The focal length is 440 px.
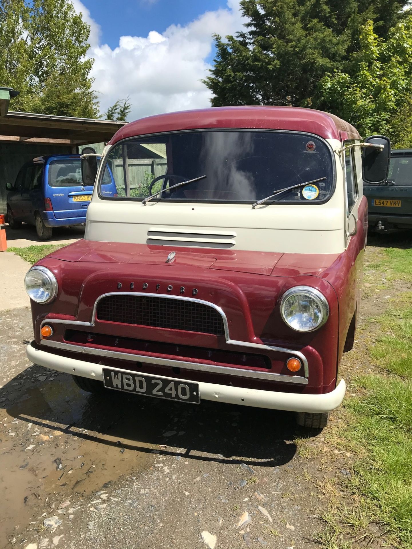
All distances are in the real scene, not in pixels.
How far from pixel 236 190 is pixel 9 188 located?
33.2 feet

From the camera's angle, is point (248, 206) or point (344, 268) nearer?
point (344, 268)

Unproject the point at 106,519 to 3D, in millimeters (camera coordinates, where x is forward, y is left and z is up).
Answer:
(2307, 522, -1281)

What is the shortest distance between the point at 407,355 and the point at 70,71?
1092 inches

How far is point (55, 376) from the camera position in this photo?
13.1 feet

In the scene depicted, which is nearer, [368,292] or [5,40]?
[368,292]

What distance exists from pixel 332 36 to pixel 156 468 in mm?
24459

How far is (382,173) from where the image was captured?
3756 mm

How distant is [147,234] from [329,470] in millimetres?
2010

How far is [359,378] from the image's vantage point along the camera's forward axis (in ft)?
12.1

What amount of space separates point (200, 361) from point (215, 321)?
0.81 ft

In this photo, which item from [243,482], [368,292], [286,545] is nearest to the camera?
[286,545]

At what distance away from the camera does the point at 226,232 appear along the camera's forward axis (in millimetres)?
3102

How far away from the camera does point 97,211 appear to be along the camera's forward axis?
144 inches

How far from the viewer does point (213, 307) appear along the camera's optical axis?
7.82 feet

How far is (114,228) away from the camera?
3504 millimetres

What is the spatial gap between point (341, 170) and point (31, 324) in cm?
395

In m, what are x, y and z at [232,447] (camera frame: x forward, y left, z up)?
(2.88, -0.17, -1.13)

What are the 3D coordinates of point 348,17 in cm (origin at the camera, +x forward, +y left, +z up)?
(2408, -776, 1402)

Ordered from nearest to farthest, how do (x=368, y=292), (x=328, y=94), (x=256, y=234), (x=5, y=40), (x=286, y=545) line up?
1. (x=286, y=545)
2. (x=256, y=234)
3. (x=368, y=292)
4. (x=328, y=94)
5. (x=5, y=40)

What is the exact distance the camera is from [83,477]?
2.62 metres

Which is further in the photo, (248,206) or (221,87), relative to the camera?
(221,87)

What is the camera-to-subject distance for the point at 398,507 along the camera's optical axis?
7.45 feet
